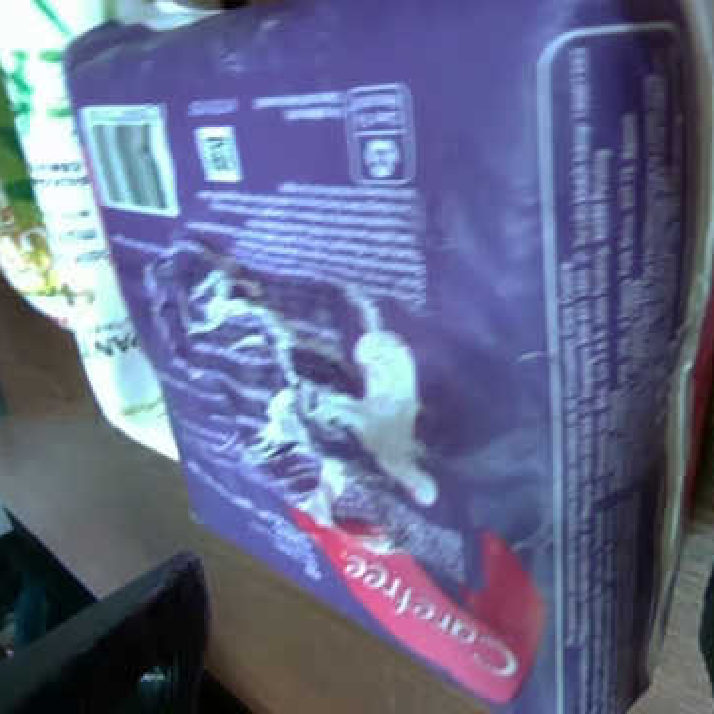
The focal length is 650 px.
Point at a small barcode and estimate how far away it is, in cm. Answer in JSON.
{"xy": [129, 151], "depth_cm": 11.5}
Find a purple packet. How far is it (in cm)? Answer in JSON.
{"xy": [415, 181], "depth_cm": 7.7}
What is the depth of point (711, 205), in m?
0.08
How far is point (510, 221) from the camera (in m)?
0.07
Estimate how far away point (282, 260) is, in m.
0.10
